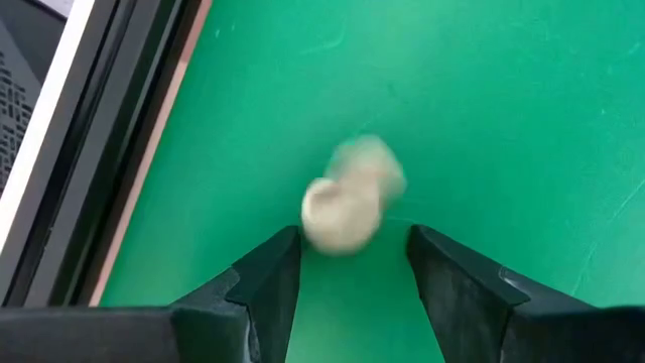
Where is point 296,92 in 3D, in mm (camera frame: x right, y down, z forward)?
(-9, -30, 106)

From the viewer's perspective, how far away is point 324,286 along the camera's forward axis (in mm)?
110

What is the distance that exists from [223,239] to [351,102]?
6.3cm

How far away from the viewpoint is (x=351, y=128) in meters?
0.10

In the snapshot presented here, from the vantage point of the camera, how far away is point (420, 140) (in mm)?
104

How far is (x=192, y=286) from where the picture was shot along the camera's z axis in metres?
0.11

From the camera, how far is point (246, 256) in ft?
0.27

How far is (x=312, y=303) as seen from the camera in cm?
11.1

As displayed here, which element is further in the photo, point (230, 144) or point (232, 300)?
point (230, 144)

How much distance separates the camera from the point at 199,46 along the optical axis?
0.355 feet

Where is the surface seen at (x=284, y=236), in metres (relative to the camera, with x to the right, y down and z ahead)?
(-0.012, 0.015, 0.095)

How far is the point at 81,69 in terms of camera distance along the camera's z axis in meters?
0.10

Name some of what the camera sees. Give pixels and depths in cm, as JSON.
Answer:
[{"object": "small whitish-cream trinket", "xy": [350, 197], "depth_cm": 10.2}]

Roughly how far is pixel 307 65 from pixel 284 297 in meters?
0.07
